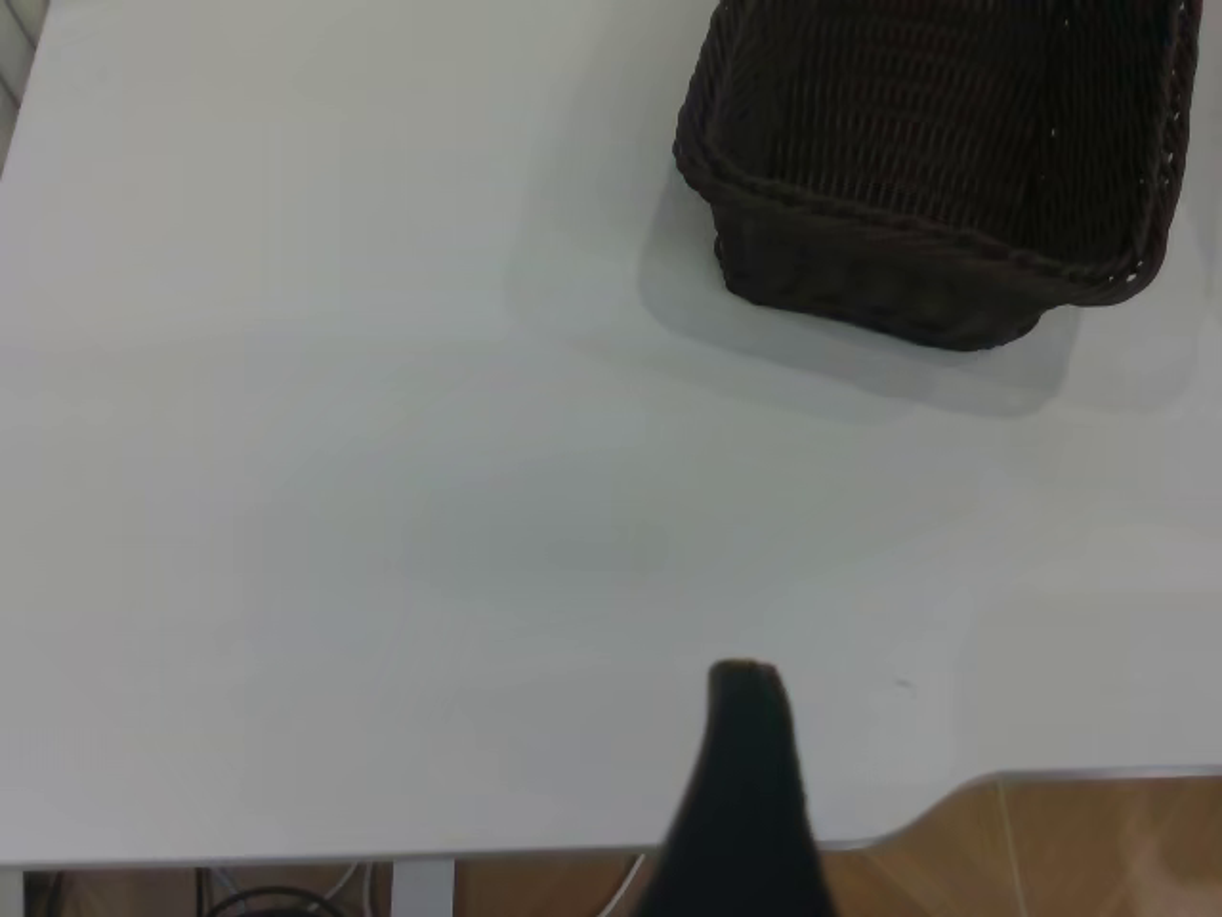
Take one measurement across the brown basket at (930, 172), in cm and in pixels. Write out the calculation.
Real size ~ 19.7 cm
Opposite edges: (684, 174), (1182, 174)
Size in pixels = 1182 - 684 = 498 px
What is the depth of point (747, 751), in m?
0.105
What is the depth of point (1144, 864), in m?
1.181
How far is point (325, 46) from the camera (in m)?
0.614
